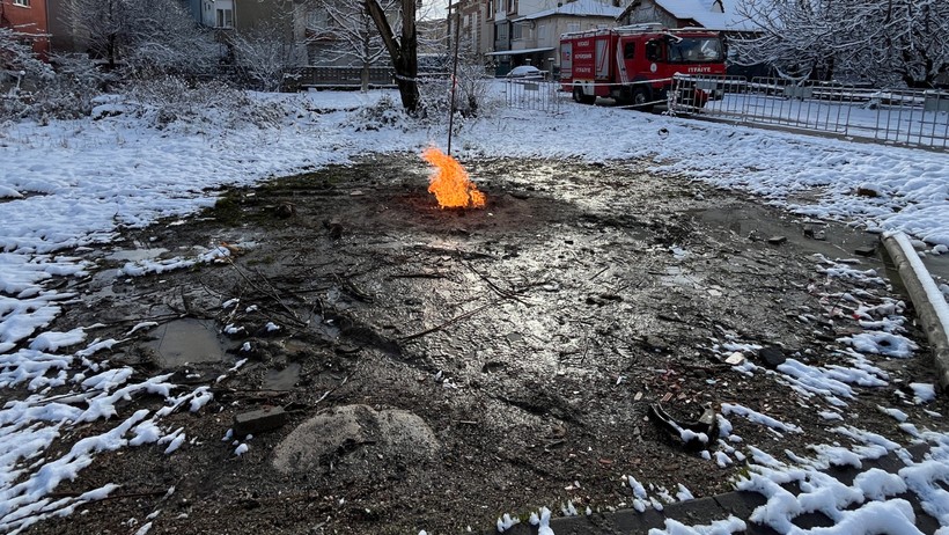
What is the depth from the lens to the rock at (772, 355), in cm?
446.1
